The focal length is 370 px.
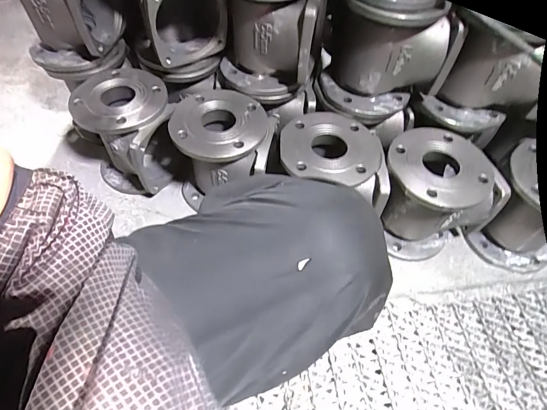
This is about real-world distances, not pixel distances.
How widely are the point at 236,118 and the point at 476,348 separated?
0.517 meters

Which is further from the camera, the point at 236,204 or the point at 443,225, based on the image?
the point at 443,225

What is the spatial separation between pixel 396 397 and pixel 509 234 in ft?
1.494

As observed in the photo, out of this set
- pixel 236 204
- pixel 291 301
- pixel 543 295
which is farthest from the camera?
pixel 543 295

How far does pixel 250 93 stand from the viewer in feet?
2.302

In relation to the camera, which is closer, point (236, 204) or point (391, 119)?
point (236, 204)

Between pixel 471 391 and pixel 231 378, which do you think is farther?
pixel 471 391

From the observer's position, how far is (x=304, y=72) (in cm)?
67.1

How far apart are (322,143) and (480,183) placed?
27.3 centimetres

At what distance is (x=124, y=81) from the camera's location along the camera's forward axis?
2.332ft

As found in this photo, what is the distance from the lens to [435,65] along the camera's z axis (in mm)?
626

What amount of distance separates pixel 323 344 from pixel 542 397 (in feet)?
1.128

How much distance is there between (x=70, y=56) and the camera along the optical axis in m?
0.715

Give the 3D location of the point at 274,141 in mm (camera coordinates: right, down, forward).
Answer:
(1, -120, 705)

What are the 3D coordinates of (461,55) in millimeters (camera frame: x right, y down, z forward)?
(308, -245, 607)

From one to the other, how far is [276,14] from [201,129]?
0.767 feet

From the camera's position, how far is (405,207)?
0.681 meters

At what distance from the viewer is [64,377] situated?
0.164 meters

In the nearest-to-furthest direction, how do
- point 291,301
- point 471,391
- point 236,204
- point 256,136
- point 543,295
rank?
1. point 291,301
2. point 236,204
3. point 471,391
4. point 543,295
5. point 256,136

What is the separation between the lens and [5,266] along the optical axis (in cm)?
17.4

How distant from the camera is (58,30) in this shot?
2.169 feet

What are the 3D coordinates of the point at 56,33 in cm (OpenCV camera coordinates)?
(-39.4, -31.1, 67.1)

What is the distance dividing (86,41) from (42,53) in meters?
0.129
